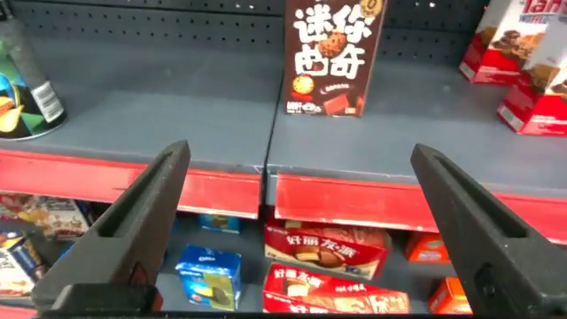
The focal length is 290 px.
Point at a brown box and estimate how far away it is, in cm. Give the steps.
Pixel: (333, 27)
Opposite edges: (285, 56), (374, 58)
Span in the image = sqrt((374 - 285)**2 + (58 - 56)**2) = 89 px
Real span ~ 9.6 cm
Depth = focal length * real span / span in the image = 290 * 9.6 / 89 = 31.3 cm
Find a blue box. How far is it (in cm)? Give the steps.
Pixel: (207, 267)
Opposite edges: (177, 272), (240, 283)
Span in the image = sqrt((240 - 177)**2 + (283 - 272)**2) = 64 px
Real span ~ 11.1 cm
Depth = focal length * real span / span in the image = 290 * 11.1 / 64 = 50.3 cm
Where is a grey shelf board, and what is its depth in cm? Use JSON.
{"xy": [431, 110], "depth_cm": 37.3}
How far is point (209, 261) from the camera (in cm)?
50.2
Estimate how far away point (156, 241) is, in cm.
8.9
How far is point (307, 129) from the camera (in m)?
0.33
